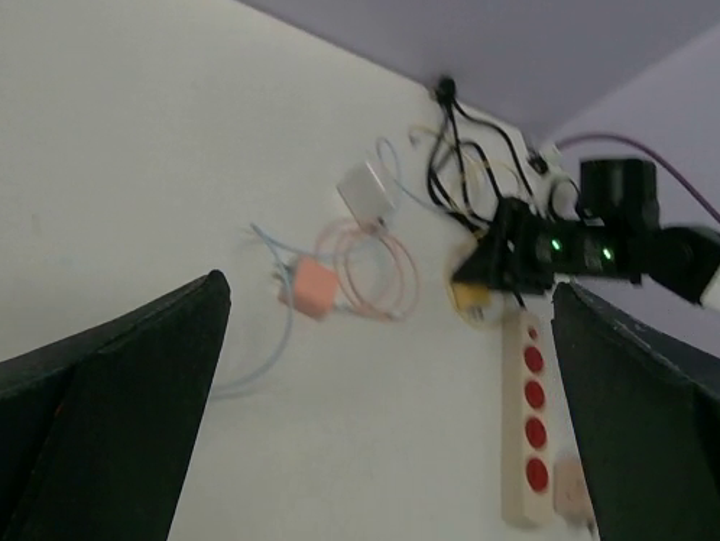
(1) How wide does the power strip measure? Tell me briefly.
Solution: Close to 0.051m.
(2) How far into the scene is the power strip, counting from the camera? Tell me briefly.
Solution: About 0.585m.
(3) Length of the power strip (longest side)? Tell me briefly.
Solution: Roughly 0.250m.
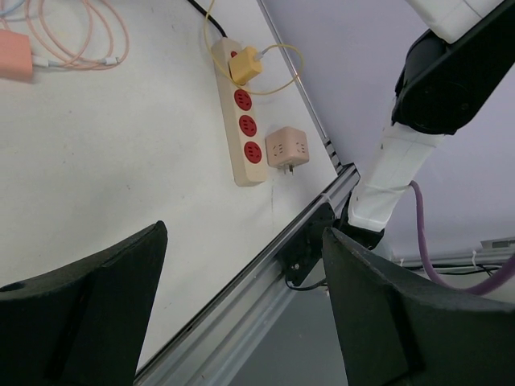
(4) How wide does the yellow plug measure? Tell me briefly.
Solution: Close to 0.048m.
(5) How far into the scene is the power strip, counting from the camera? Tell me briefly.
Solution: About 0.496m.
